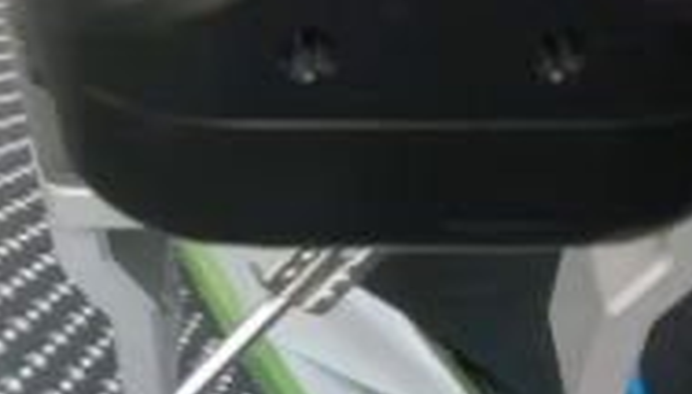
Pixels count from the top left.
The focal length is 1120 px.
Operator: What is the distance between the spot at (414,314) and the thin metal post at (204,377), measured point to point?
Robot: about 74.0 cm
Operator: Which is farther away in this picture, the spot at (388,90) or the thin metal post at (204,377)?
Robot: the thin metal post at (204,377)
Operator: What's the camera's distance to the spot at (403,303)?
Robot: about 105.6 cm
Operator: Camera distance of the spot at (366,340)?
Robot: about 85.0 cm
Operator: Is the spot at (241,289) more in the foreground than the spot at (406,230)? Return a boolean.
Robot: false
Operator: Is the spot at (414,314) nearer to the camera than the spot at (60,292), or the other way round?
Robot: the spot at (60,292)
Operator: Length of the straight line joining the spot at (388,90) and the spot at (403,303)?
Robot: about 98.0 cm
